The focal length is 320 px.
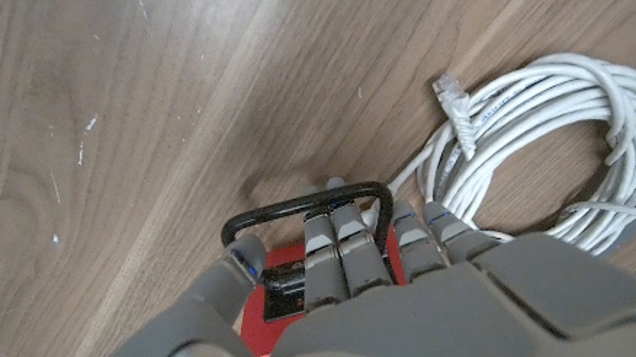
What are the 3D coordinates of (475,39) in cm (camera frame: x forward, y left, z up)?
(18.8, -9.0, 7.2)

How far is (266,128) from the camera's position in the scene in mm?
201

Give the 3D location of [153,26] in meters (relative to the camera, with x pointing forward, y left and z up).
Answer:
(0.171, 0.081, 0.068)

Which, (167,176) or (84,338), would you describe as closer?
(167,176)

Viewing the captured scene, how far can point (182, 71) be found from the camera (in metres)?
0.182

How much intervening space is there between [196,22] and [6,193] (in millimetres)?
156

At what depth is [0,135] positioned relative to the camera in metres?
0.189

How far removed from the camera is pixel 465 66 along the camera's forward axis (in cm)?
19.4

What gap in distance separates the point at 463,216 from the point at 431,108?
6.8 cm

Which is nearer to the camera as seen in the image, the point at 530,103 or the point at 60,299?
the point at 530,103

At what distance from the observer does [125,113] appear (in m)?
0.190

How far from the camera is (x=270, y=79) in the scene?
0.188 metres

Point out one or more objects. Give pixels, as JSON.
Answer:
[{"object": "black wire handle", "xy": [308, 208]}]

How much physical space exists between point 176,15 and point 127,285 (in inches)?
7.38

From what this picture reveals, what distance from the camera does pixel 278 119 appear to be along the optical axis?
0.655ft

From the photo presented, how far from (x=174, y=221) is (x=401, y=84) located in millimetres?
171

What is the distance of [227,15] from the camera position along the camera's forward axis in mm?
172
